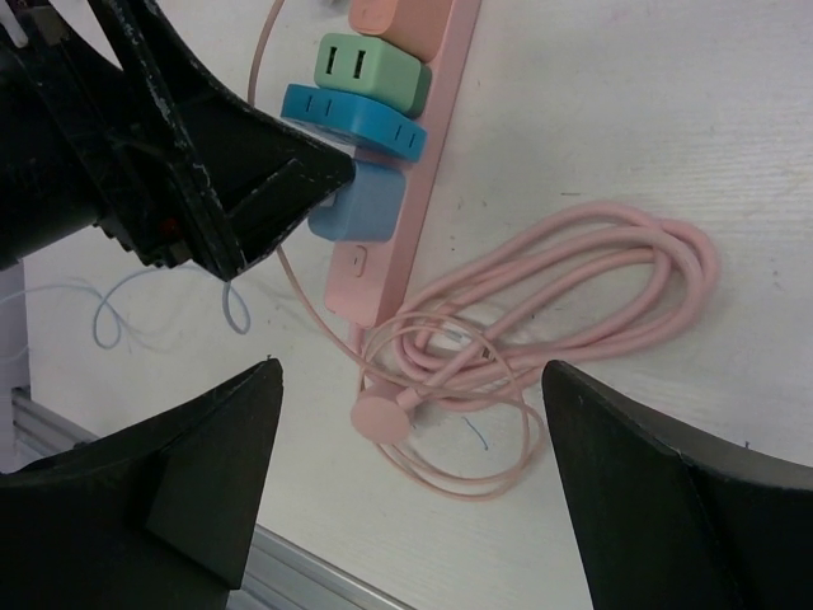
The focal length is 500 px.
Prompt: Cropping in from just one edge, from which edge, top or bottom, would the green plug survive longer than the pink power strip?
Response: bottom

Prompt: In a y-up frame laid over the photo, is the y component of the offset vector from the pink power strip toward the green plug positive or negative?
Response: positive

